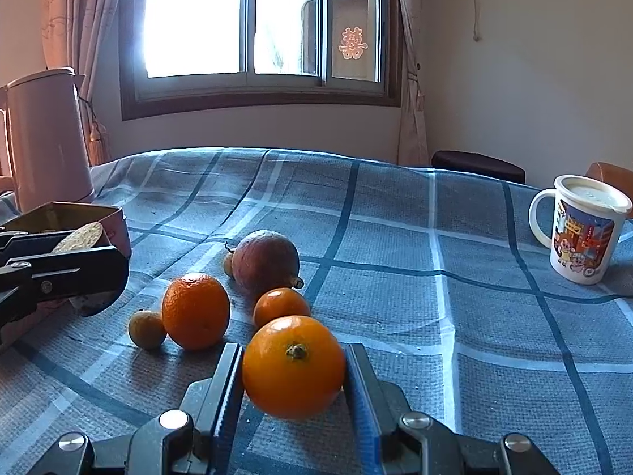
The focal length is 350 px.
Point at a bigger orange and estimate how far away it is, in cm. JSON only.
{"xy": [294, 364], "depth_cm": 9.8}
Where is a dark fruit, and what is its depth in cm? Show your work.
Location: (266, 259)
Endpoints: (232, 267), (298, 256)
Span in the image = √((298 − 232)² + (267 − 256)²) = 67 px
True span ≈ 4.7 cm
Depth = focal length × true span ÷ span in the image = 350 × 4.7 ÷ 67 = 24.6 cm
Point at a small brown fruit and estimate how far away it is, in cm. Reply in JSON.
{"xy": [146, 331], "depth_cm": 19.9}
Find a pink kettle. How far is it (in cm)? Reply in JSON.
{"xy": [39, 106], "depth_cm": 37.1}
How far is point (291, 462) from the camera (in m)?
0.141
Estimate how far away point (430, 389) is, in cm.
17.8
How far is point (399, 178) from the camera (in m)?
0.420
